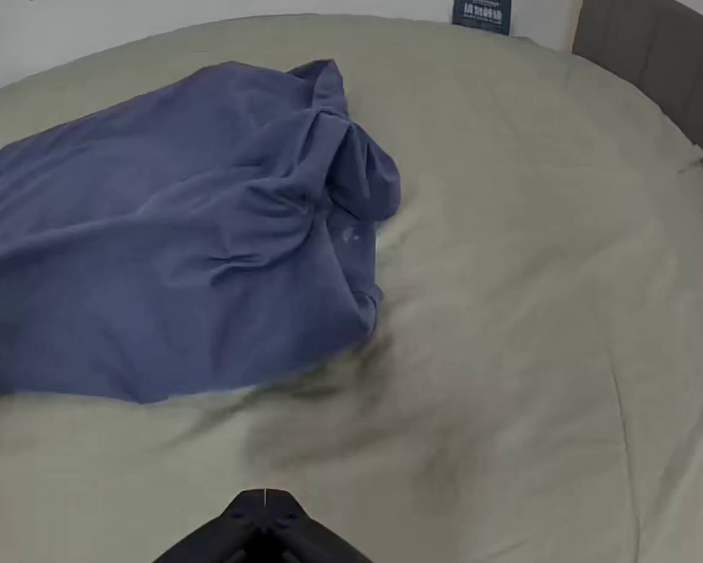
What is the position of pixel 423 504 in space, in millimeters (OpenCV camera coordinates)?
(40, 103, 148)

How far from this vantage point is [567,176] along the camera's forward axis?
32.6cm

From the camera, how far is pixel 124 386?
163 mm

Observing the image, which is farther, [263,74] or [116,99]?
[116,99]

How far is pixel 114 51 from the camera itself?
679mm

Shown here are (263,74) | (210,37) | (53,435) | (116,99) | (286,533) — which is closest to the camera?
(286,533)

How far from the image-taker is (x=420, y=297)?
0.220 meters

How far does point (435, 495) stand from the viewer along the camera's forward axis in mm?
151

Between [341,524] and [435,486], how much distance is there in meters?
0.050

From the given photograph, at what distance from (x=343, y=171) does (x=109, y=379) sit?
0.195m

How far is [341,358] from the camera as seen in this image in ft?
0.626

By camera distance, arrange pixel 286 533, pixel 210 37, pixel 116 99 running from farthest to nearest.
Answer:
pixel 210 37, pixel 116 99, pixel 286 533

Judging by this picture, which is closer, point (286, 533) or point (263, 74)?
point (286, 533)

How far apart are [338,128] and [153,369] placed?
0.623 ft

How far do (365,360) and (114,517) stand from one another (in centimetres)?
15.8

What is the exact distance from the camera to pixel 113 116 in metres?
0.334

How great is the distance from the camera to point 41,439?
13.7 centimetres

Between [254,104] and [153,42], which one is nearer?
[254,104]

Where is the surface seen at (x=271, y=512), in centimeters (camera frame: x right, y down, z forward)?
(-1.9, 6.1, 8.0)

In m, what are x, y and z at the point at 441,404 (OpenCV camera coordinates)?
(0.049, 0.063, 0.180)

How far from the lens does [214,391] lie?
0.171 m

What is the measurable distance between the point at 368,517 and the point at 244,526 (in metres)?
0.094

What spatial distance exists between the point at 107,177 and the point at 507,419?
1.241ft
